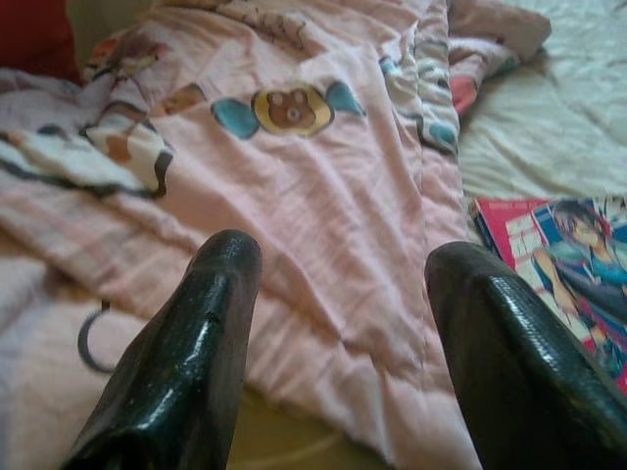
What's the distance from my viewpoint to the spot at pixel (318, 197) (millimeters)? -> 323 mm
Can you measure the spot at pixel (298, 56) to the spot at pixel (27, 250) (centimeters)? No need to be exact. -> 43 cm
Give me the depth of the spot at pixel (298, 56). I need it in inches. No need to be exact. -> 21 in
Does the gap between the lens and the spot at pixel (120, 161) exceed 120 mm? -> yes
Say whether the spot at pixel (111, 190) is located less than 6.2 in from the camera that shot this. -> no
